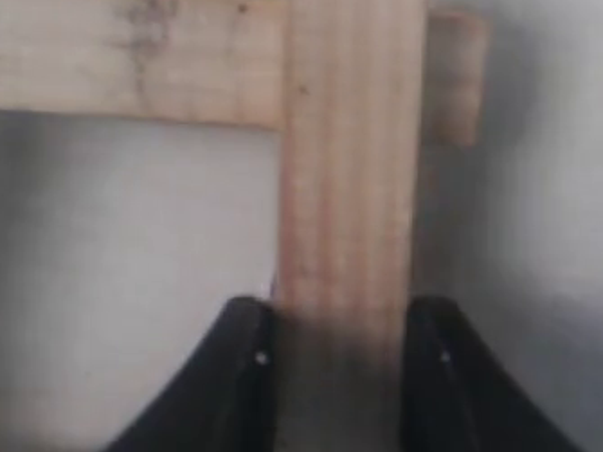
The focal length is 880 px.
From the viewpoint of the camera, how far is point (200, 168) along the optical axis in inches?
5.57

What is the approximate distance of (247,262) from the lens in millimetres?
144

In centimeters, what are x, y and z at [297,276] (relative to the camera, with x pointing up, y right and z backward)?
(-0.6, 0.0, -10.5)

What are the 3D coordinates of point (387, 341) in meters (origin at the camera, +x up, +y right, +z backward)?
(-0.013, 0.010, -0.106)

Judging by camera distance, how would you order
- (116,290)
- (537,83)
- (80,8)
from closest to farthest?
1. (80,8)
2. (537,83)
3. (116,290)

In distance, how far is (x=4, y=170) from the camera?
0.147 meters

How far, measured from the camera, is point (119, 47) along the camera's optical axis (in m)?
0.104

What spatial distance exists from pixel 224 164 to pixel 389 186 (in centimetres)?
4.6

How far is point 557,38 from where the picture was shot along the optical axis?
4.98 inches

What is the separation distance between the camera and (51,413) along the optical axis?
0.158 metres

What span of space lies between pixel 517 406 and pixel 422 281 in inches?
2.13

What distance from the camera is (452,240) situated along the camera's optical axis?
5.40 inches

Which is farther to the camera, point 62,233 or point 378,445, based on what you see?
point 62,233

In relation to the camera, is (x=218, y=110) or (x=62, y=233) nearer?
(x=218, y=110)

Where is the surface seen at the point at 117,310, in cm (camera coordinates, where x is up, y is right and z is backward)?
(-1.4, -3.0, -15.1)

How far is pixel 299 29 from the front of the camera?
0.097 m

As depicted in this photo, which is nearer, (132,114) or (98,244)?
(132,114)

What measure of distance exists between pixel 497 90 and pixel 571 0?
0.017 metres

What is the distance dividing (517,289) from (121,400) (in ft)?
0.225

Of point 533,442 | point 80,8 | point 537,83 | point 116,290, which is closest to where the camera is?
point 533,442

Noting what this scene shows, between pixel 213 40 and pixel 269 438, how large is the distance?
0.046m

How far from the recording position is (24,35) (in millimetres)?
104

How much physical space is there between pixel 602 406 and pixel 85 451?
8.6cm
